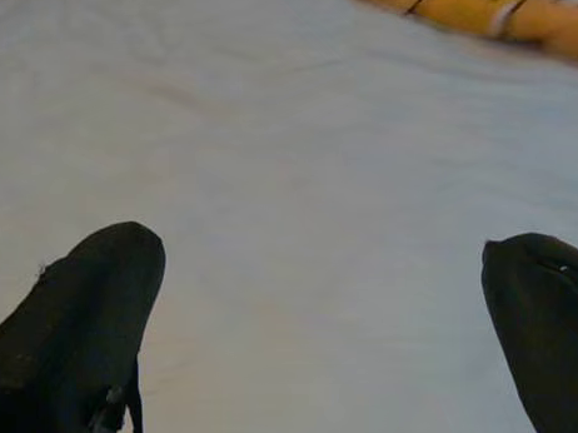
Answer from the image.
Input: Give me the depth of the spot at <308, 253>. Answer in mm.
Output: Roughly 396 millimeters from the viewpoint.
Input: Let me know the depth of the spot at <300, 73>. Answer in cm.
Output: About 64 centimeters from the camera.
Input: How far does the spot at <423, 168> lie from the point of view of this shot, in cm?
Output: About 47 centimeters.
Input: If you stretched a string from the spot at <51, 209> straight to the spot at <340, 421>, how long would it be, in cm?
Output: Roughly 32 centimeters in a straight line.
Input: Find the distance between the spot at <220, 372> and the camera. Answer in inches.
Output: It's roughly 13 inches from the lens.
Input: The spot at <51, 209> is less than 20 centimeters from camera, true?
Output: no
